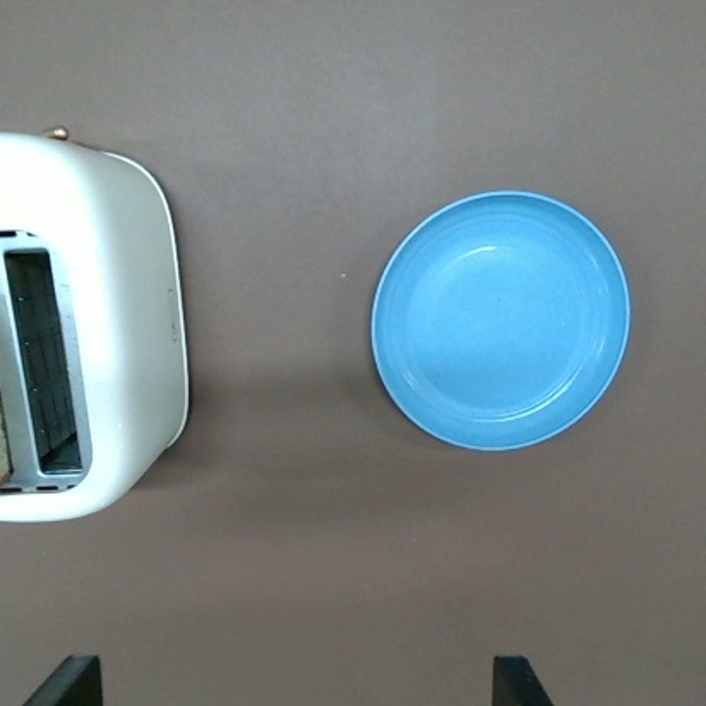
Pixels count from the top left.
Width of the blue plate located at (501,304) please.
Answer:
0.198 metres
